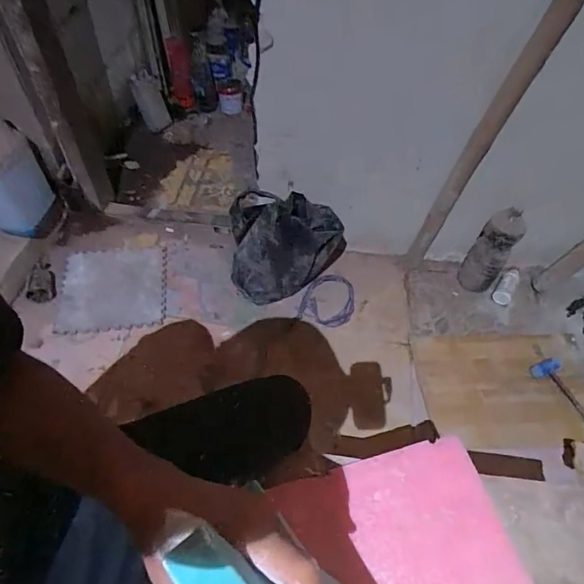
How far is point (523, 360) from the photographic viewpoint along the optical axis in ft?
3.91

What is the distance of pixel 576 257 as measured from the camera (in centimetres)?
129.5

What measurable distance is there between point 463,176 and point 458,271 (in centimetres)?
32.9

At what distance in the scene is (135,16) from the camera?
5.628ft

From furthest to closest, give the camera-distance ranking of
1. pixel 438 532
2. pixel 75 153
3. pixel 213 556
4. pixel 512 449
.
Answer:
pixel 75 153 > pixel 512 449 > pixel 438 532 > pixel 213 556

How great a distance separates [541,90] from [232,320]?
94.1 centimetres

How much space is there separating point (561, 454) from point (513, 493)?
55.0 cm

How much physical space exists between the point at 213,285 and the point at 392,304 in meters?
0.54

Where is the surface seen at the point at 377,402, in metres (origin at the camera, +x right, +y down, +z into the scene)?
(0.220, 0.285, 1.134)

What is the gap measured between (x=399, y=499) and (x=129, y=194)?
4.356ft

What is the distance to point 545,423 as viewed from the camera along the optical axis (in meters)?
1.10

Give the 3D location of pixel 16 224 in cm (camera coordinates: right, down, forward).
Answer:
(-80.7, -19.6, 128.6)

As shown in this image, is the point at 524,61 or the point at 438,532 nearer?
the point at 438,532

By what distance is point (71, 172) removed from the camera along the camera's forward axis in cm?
134.2

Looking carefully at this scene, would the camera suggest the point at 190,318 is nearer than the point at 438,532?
No

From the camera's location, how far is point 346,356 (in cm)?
120.3

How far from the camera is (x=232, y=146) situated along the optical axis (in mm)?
1789

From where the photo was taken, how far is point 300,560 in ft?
0.82

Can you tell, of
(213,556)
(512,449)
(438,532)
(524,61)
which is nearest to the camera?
(213,556)

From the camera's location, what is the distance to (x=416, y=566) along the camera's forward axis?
1.876ft

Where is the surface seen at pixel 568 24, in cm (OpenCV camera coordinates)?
(53.6, -51.8, 85.0)

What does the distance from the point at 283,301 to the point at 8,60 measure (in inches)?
36.12

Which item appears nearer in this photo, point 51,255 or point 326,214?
point 326,214
